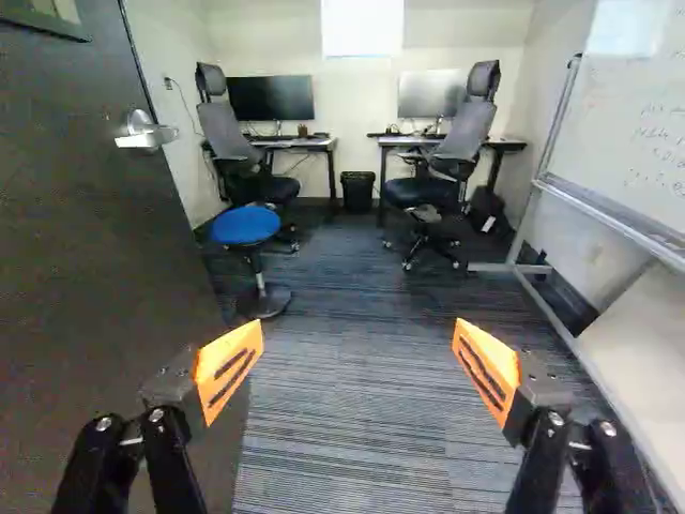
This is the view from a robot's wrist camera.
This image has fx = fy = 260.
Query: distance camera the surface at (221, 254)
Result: 2.055 m
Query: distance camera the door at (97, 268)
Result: 0.359 m
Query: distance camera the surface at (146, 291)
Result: 0.459 m
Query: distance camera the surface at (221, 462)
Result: 0.732 m
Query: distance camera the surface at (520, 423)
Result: 0.111 m
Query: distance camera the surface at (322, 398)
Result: 1.056 m
